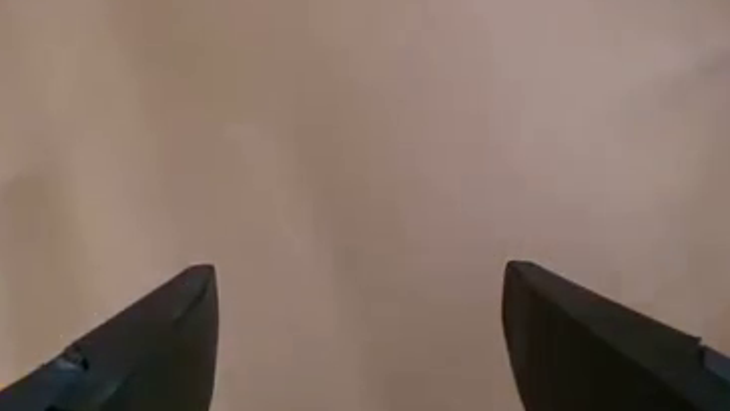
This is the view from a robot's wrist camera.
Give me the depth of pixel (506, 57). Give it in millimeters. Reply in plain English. Seen from the camera, pixel (506, 57) lies at a depth of 217 millimeters.
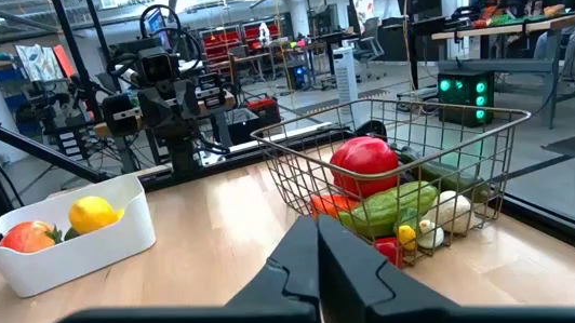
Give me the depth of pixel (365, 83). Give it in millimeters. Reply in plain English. Seen from the camera, pixel (365, 83) lies at a depth of 4642 millimeters.
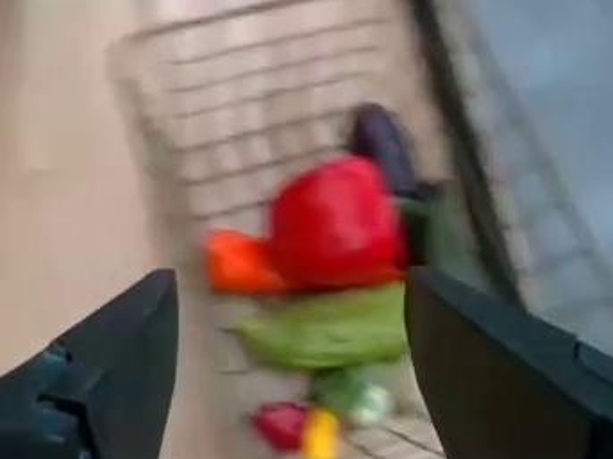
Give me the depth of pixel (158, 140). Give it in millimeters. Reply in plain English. Seen from the camera, pixel (158, 140) lies at a depth of 445 millimeters.
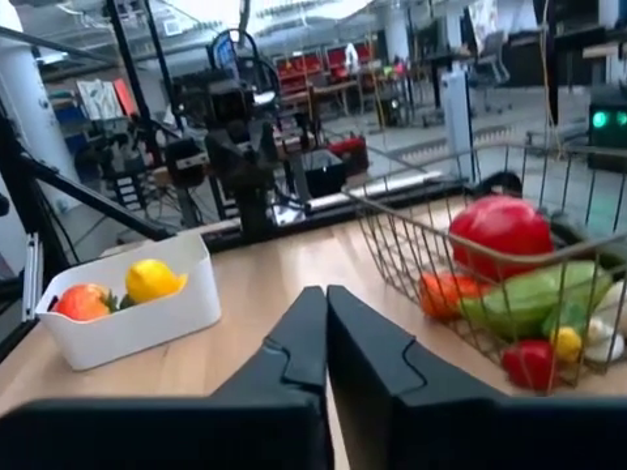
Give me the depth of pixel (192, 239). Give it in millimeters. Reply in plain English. Seen from the camera, pixel (192, 239) lies at a depth of 600 millimeters.
